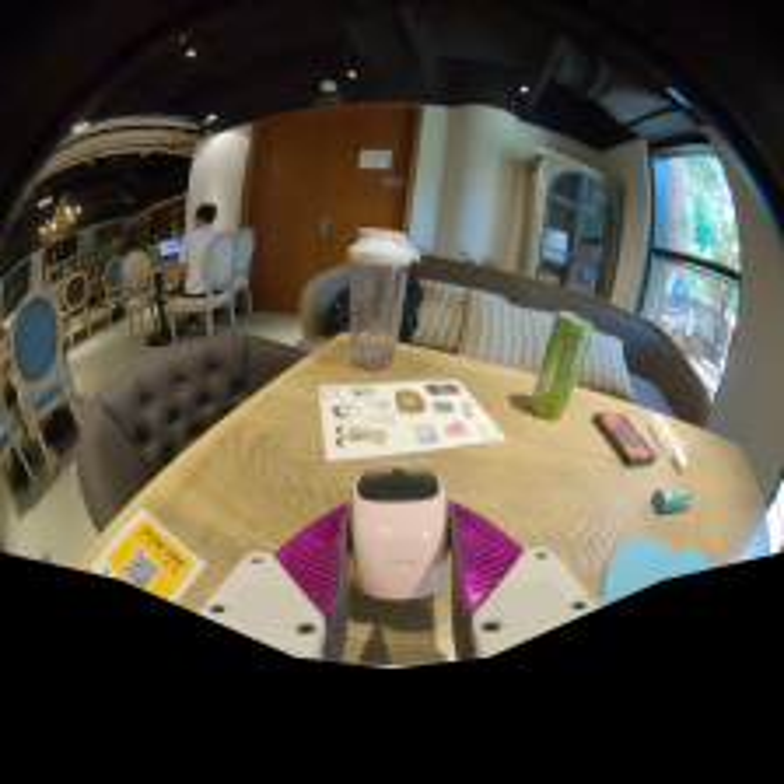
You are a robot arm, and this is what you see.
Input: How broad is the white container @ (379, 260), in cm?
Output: 7.9 cm.
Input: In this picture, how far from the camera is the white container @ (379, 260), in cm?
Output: 39.8 cm.
